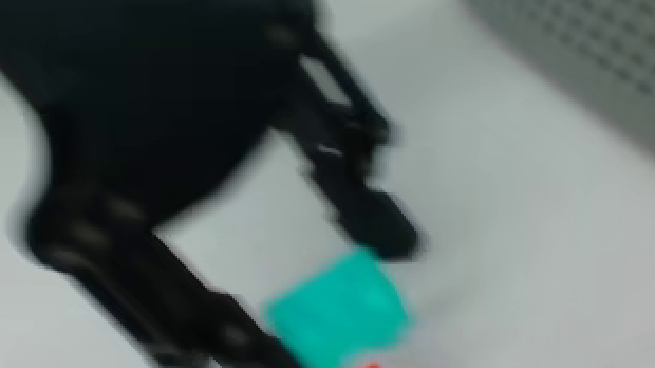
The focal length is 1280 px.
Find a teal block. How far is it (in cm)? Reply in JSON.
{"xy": [345, 314], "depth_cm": 34.2}
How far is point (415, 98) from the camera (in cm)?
47.7
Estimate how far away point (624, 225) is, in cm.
38.3
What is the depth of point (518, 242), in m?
0.396
